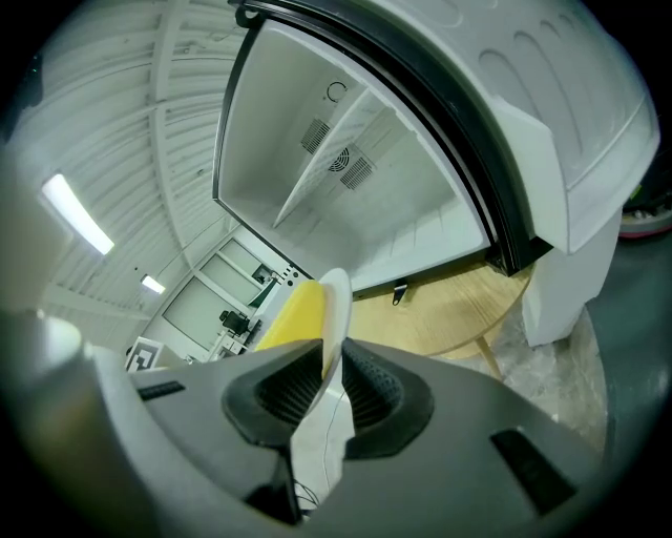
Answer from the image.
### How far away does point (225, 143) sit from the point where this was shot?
8.2 inches

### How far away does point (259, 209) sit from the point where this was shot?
15.2 inches

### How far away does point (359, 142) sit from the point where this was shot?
12.3 inches

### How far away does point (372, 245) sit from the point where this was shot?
18.5 inches

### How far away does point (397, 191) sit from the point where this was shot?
14.5 inches

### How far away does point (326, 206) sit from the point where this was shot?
19.1 inches

